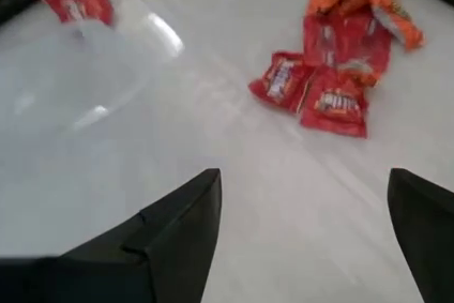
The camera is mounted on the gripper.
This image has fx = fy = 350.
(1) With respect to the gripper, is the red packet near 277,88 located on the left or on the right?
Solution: left
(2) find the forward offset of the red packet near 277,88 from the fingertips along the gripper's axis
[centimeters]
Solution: 30.0
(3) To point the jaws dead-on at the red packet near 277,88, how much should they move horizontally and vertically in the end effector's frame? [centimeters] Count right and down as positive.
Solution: (-1.1, 4.6)
